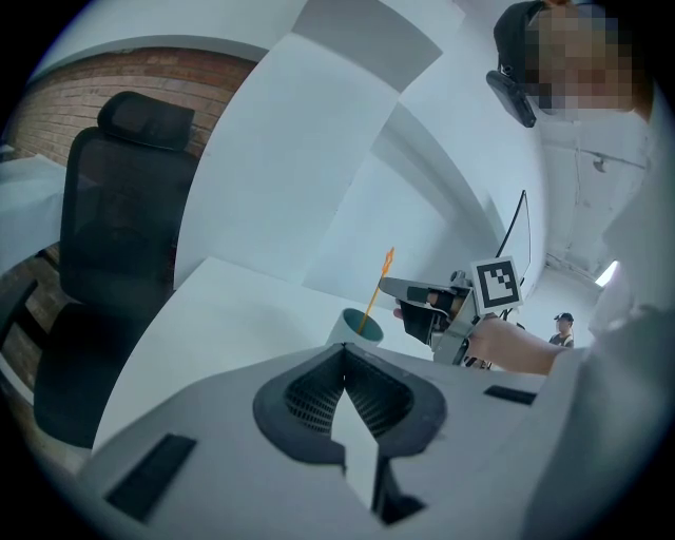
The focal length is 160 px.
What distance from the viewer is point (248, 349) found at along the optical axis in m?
0.232

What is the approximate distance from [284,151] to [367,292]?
0.738m

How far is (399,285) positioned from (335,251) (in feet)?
1.641

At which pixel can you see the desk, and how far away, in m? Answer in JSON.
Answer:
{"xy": [212, 317], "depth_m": 0.238}

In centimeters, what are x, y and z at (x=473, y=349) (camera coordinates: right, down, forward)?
(19.2, 11.7, 17.3)

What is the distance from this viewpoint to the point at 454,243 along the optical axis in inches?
36.09

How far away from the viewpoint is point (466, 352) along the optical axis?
17.0 cm

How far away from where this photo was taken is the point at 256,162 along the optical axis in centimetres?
33.6

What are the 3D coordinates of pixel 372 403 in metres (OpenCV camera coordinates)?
(0.020, 0.078, 0.075)

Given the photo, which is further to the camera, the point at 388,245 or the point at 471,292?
the point at 388,245

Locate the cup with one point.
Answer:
(355, 328)

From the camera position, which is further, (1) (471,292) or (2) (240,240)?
(2) (240,240)

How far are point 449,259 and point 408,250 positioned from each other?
0.414 meters

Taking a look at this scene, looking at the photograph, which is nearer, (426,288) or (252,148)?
(426,288)

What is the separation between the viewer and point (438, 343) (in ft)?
0.598

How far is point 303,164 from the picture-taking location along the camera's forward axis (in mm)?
371

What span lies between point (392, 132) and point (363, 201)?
34.1 cm

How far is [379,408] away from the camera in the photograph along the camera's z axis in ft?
0.228

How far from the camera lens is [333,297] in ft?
1.841
